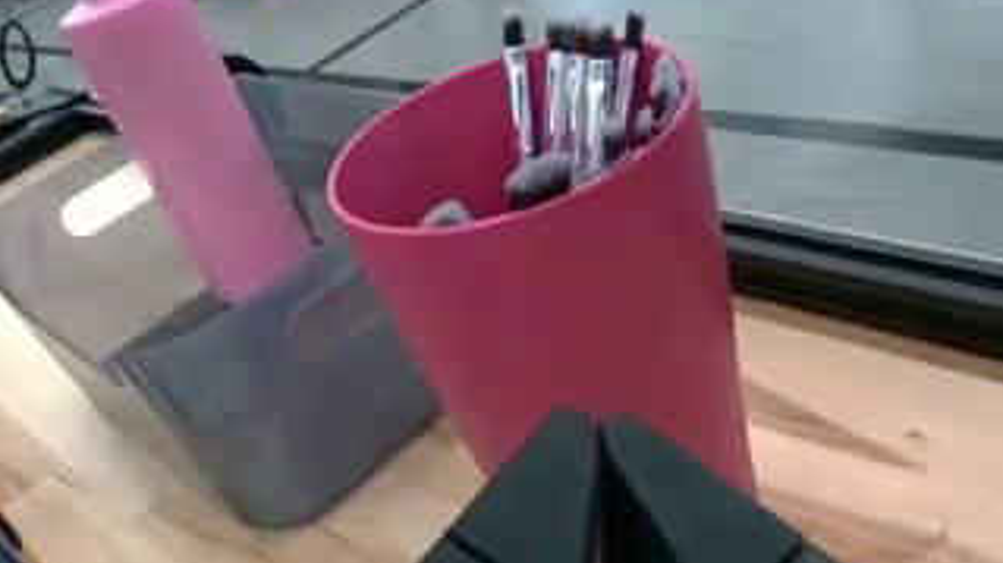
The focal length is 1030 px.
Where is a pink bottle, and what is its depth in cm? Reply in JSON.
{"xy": [174, 105], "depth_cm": 39.6}
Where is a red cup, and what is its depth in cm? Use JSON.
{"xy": [564, 275], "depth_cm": 18.4}
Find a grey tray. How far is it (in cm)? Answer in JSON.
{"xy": [234, 388], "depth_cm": 29.2}
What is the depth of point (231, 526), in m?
0.336
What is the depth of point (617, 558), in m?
0.091
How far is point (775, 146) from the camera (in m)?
2.086
